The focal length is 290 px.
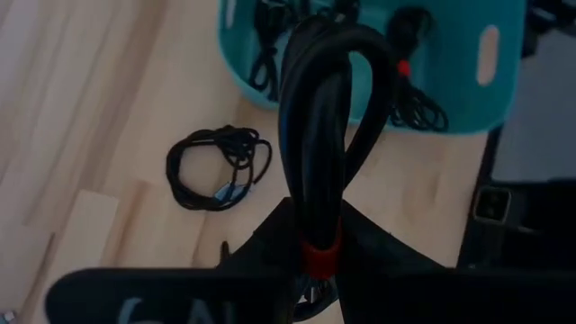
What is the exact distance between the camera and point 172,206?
32.7 centimetres

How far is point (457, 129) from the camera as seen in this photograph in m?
0.304

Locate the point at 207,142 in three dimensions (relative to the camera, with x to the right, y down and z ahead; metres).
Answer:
(-0.091, -0.025, 0.323)

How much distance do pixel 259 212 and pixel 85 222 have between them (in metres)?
0.187

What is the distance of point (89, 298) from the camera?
0.034m

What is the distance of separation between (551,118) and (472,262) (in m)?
0.251

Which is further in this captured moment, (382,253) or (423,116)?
(423,116)

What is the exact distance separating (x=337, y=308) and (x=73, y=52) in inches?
16.63

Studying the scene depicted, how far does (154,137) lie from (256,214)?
0.146 metres

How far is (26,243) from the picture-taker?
0.982 ft

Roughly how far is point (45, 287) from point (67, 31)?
273 mm

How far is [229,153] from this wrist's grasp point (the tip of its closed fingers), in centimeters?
22.7

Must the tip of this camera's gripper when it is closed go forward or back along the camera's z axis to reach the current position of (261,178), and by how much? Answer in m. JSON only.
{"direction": "forward", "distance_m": 0.237}

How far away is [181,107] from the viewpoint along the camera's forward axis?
332 mm

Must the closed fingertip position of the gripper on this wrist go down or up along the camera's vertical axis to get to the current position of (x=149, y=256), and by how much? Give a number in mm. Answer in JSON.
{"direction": "down", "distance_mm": 83}

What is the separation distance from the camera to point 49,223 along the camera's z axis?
11.95 inches

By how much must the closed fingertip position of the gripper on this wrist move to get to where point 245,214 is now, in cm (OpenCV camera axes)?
(-6.3, 3.9, 23.2)

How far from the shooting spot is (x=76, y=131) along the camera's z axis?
311 mm

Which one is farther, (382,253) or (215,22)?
(215,22)

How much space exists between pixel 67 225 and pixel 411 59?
45.2 cm

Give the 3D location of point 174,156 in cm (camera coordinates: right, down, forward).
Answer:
(-12.8, -1.0, 32.1)

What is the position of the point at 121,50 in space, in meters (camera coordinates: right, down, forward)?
(-0.188, -0.127, 0.322)

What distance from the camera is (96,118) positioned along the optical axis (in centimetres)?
31.6

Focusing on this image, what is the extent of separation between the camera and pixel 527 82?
1.403 feet

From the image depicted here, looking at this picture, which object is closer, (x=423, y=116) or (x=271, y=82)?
(x=423, y=116)
